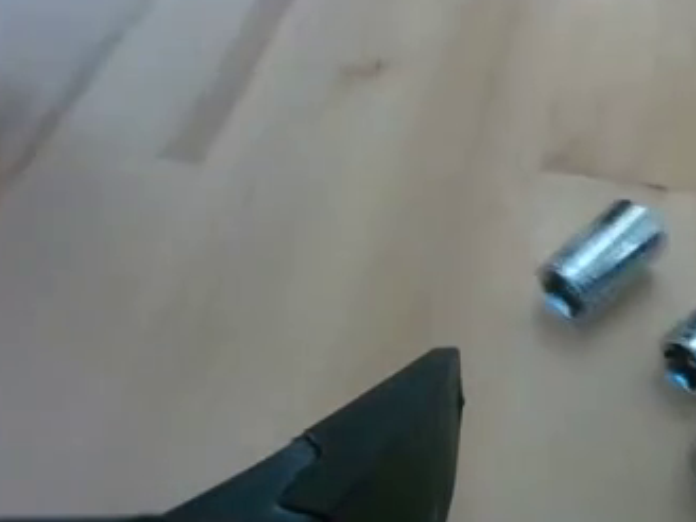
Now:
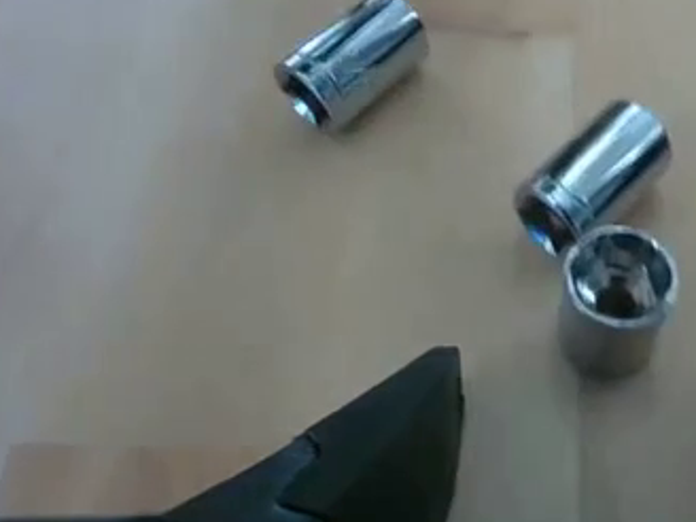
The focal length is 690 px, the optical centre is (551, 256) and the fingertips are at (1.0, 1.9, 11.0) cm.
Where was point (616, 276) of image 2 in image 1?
out of view
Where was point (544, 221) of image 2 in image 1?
[682, 362]
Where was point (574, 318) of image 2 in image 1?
out of view
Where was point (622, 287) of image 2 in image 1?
out of view
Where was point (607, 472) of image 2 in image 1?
out of view
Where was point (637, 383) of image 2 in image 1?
out of view
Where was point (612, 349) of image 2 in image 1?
out of view
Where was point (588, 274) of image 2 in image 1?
out of view
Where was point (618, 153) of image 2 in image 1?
out of view
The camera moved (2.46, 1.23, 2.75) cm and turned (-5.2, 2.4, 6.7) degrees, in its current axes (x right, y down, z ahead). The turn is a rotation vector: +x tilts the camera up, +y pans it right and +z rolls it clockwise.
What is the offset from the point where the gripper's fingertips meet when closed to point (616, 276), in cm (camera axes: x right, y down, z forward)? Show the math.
Same point in image 1: out of view, so can't triangulate
Estimated depth ≈ 10.8 cm
Right of the camera = (x - centre x) * depth / focal length = (616 - 551) * 10.8 / 690 = 1.0 cm
Down from the camera = (y - centre y) * depth / focal length = (276 - 256) * 10.8 / 690 = 0.3 cm
From the fingertips = (right, down, depth) - fingertips = (1.0, 0.3, 10.8) - (1.0, 1.9, 11.0) = (0.0, -1.6, -0.2) cm
Would closing now pinch that exact spot? maybe
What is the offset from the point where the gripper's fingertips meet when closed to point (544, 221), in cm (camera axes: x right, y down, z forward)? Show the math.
Same point in image 1: (682, 362)
Lens distortion: small
Corrected for the turn = (682, 362) rotated by (5.2, -2.4, -6.7) degrees = (659, 284)
Parallax in x = 659 - 544 = 115 px
Pixels from centre = 659 - 551 = 108 px
Depth = (focal length * move right - pixels from centre * move ahead) / parallax = (690 * 2.46 - 108 * 2.75) / 115 = (1697.4 - 297) / 115 = 1400.4 / 115 = 12.2 cm
Right of the camera = (x - centre x) * depth / focal length = (544 - 551) * 12.2 / 690 = -0.1 cm
Down from the camera = (y - centre y) * depth / focal length = (221 - 256) * 12.2 / 690 = -0.6 cm
From the fingertips = (right, down, depth) - fingertips = (-0.1, -0.6, 12.2) - (1.0, 1.9, 11.0) = (-1.1, -2.5, 1.2) cm
Would closing now pinch that exact spot? no
